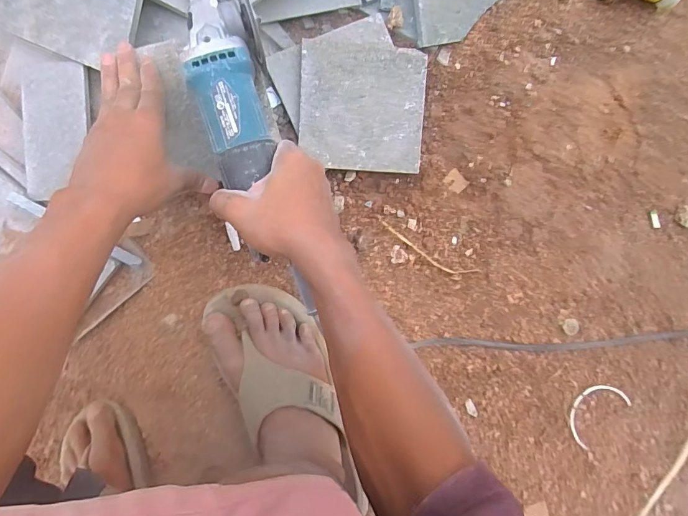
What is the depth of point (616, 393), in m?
0.529
